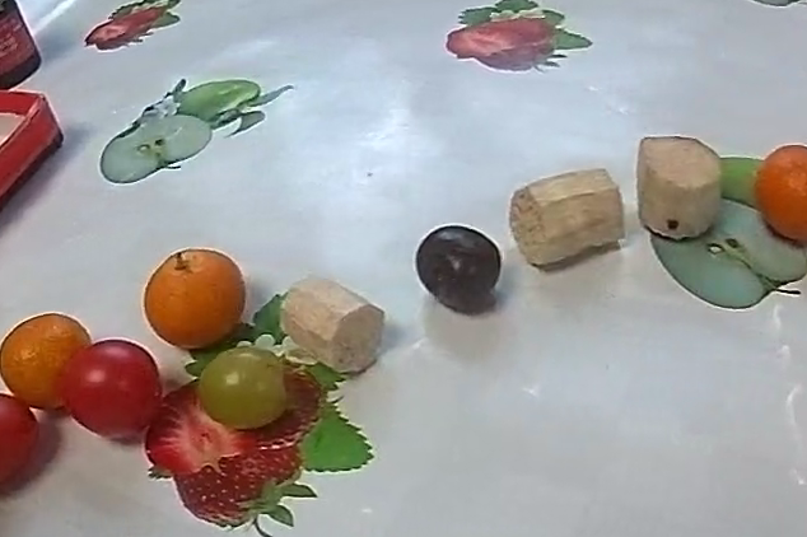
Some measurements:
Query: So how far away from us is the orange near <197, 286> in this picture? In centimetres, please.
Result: ~25.6 centimetres
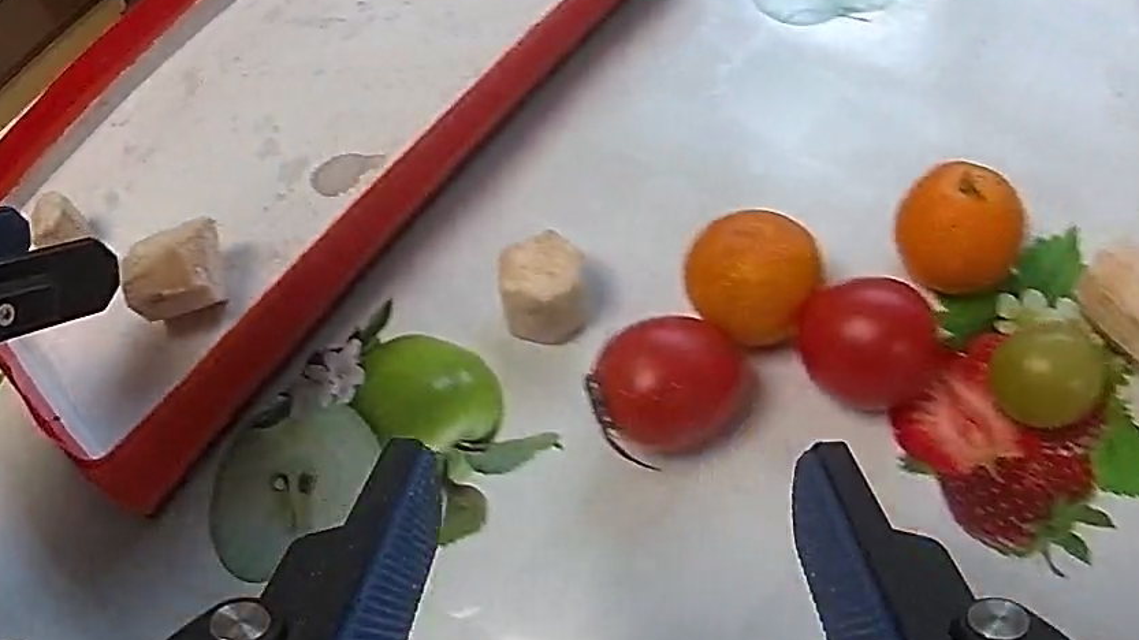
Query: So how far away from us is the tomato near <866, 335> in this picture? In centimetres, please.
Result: ~18.2 centimetres
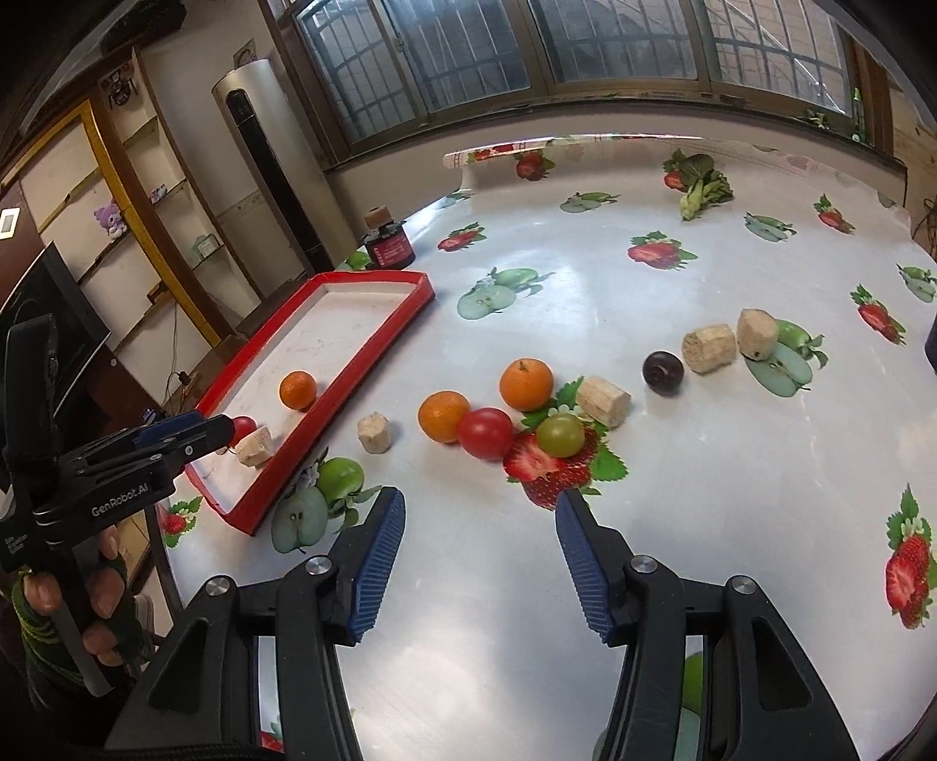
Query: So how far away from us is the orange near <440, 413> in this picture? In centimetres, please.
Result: ~22.3 centimetres
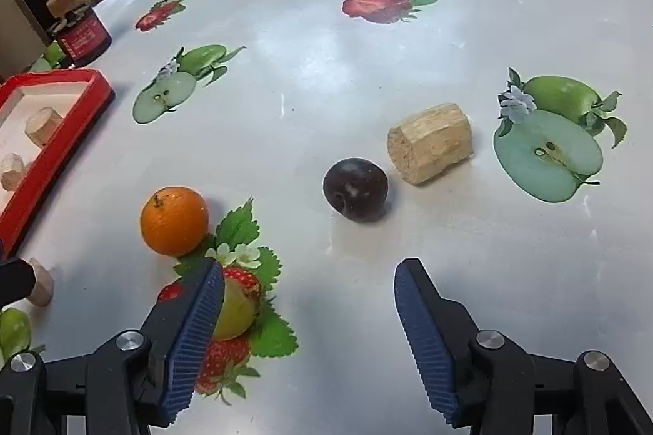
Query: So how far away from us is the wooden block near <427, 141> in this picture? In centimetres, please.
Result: ~16.1 centimetres
